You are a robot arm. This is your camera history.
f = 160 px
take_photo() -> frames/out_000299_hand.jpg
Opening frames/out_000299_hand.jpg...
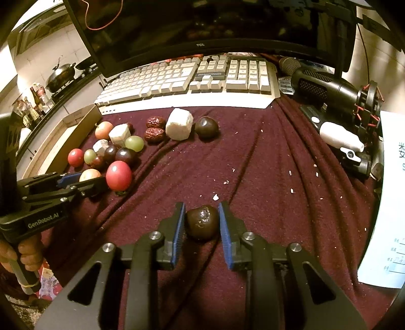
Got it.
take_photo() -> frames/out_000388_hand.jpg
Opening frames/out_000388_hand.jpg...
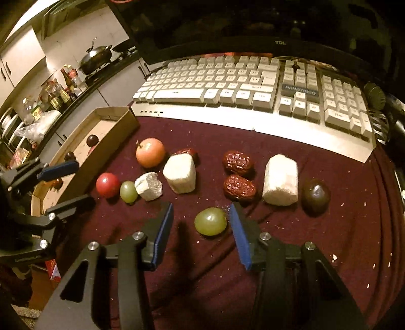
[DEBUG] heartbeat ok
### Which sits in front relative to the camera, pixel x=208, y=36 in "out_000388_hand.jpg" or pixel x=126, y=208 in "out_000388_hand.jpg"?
pixel x=126, y=208 in "out_000388_hand.jpg"

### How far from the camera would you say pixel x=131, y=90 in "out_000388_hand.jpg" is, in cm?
90.8

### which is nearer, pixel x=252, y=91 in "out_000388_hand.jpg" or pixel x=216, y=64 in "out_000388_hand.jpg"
pixel x=252, y=91 in "out_000388_hand.jpg"

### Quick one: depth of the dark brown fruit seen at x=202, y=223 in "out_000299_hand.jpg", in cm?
10.4

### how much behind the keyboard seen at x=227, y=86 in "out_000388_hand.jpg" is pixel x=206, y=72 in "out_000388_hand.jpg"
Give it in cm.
3.6

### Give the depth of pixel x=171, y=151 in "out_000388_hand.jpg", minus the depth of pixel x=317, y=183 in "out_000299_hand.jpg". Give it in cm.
7.1

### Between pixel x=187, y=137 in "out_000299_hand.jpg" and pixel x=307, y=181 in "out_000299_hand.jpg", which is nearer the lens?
pixel x=307, y=181 in "out_000299_hand.jpg"

